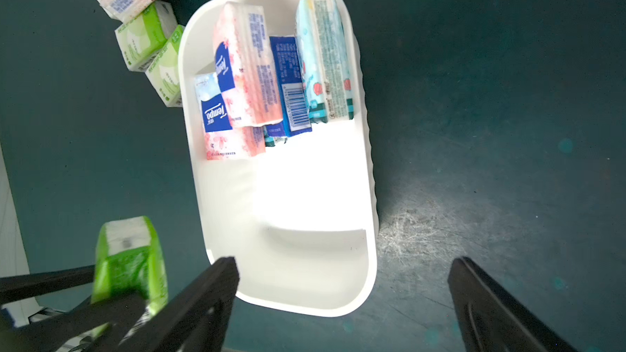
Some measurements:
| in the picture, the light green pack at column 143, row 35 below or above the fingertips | above |
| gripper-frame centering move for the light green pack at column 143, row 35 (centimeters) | left by 24, up by 7 |
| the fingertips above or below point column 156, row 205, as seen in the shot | below |
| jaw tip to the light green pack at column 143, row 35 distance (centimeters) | 35 |
